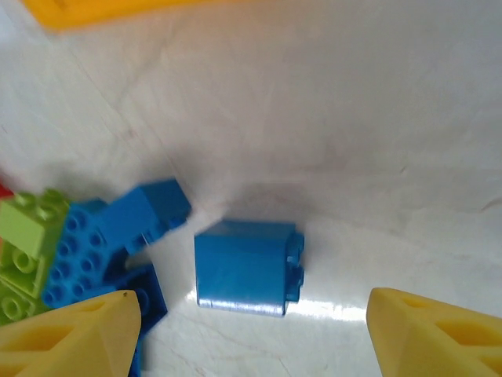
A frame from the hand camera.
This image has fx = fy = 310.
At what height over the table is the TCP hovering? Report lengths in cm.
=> 6.1
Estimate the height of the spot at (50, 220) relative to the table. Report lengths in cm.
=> 2.6
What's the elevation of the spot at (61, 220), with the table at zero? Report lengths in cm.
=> 2.1
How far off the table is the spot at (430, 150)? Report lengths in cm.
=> 0.0
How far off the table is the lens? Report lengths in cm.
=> 14.5
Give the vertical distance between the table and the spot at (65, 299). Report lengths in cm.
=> 2.0
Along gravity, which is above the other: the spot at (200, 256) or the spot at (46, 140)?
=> spot at (200, 256)
